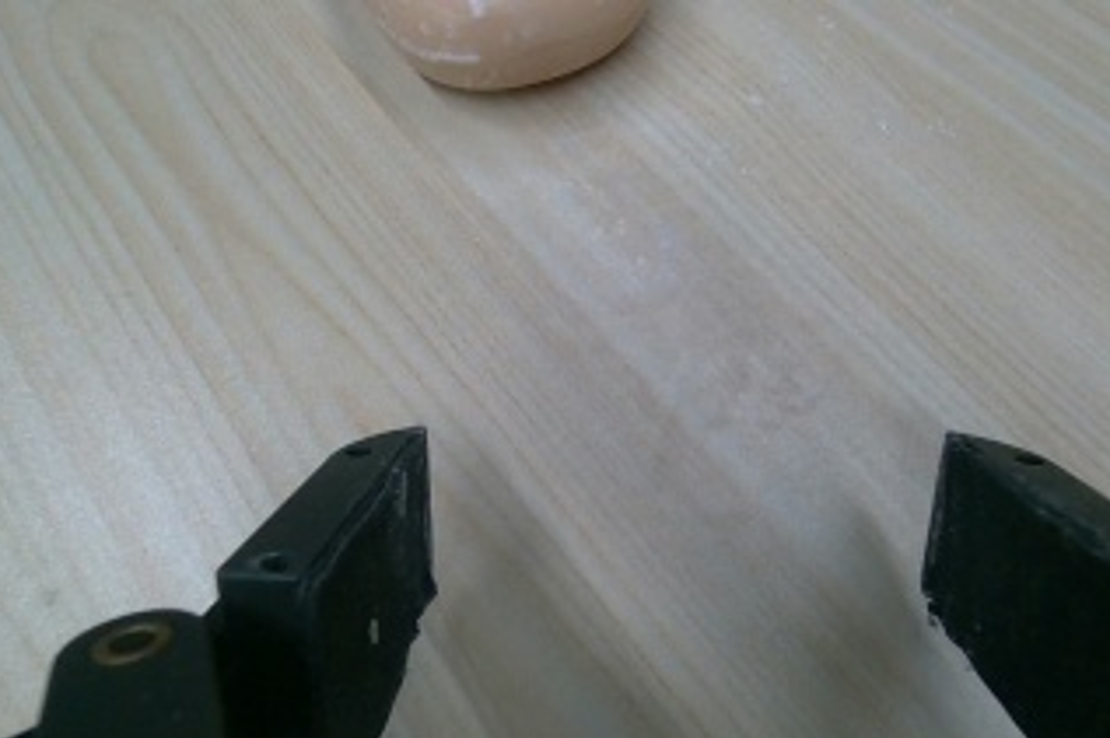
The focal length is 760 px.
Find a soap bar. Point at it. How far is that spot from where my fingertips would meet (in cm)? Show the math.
Where the fingertips would meet: at (664, 463), depth ≈ 11.2 cm
Soap bar: at (484, 43), depth ≈ 12.6 cm
Ahead = object depth − fingertip depth = 12.6 − 11.2 = 1.4 cm
Right of the fingertips ≈ -2.9 cm
Down from the fingertips ≈ -6.9 cm
Distance = √(ahead² + right² + down²) = √(1.4² + (-2.9)² + (-6.9)²) = 7.6 cm
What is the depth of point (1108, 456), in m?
0.120
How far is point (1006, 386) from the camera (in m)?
0.124
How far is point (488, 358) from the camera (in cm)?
12.6
